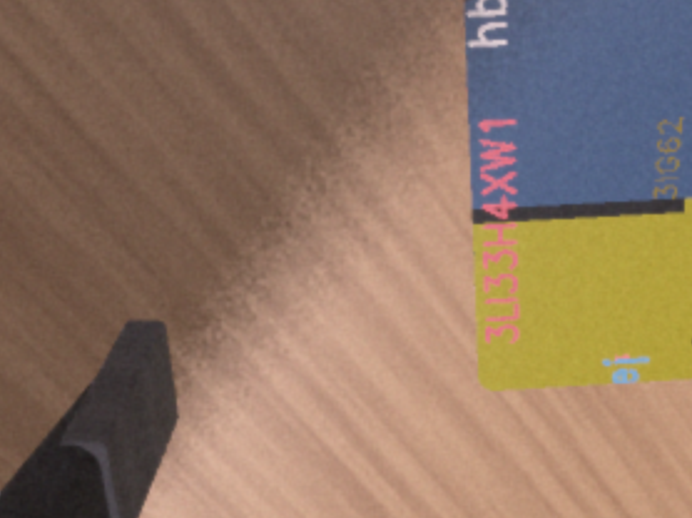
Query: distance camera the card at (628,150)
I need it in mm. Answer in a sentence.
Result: The distance between the lens and the card at (628,150) is 157 millimetres.
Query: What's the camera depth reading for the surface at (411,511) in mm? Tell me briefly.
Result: The surface at (411,511) is at a depth of 206 millimetres.
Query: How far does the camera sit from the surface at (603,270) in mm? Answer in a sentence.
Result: The surface at (603,270) lies at roughly 170 millimetres from the camera.
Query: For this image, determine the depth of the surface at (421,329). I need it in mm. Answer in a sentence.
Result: The distance between the lens and the surface at (421,329) is 180 millimetres.
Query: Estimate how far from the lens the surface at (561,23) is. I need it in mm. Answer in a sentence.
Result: Measured from the camera, the surface at (561,23) is 145 millimetres away.
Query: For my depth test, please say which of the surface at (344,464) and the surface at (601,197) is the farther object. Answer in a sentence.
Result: Of the surface at (344,464) and the surface at (601,197), the camera is farther from the surface at (344,464).
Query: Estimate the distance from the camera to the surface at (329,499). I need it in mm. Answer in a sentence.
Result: The surface at (329,499) has a depth from the camera of 205 millimetres.
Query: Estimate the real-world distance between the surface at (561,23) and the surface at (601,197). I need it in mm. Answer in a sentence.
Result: The segment joining the surface at (561,23) and the surface at (601,197) has a length of 33 millimetres.
